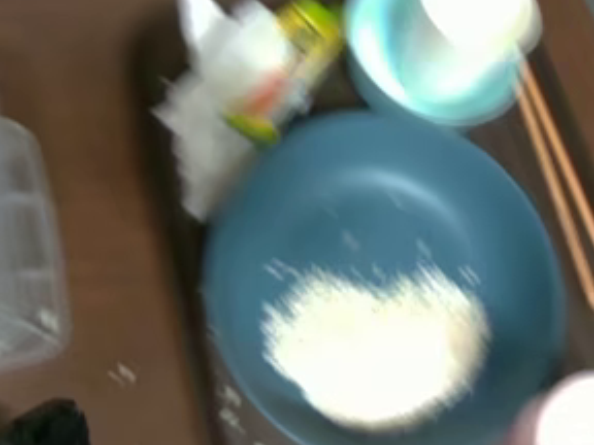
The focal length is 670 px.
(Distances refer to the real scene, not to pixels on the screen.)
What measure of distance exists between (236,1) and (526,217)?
249 millimetres

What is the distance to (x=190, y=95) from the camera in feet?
1.239

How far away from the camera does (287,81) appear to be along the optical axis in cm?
42.2

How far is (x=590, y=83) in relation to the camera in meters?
0.498

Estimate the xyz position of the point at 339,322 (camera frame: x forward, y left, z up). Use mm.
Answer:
(396, -26, -59)

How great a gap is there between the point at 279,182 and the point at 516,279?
157 millimetres

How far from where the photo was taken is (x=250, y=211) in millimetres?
384

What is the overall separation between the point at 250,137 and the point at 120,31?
131 mm

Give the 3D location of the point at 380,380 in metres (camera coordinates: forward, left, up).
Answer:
(0.388, -0.049, -0.091)

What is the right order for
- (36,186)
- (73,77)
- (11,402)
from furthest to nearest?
(73,77) → (36,186) → (11,402)

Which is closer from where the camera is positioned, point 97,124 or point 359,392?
point 359,392

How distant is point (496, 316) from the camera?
1.347 ft

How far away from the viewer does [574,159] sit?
1.520ft

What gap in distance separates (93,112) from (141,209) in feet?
0.230

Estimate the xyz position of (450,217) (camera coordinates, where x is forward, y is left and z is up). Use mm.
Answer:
(426, -100, 3)

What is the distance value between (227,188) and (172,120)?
0.181 feet

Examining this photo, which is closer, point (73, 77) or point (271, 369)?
point (271, 369)

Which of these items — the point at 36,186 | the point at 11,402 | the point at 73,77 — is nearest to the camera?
the point at 11,402

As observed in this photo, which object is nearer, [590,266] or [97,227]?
[97,227]

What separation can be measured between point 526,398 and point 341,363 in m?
0.106

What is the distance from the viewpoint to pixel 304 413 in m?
0.370

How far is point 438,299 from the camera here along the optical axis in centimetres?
41.2

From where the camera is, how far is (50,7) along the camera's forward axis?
447mm
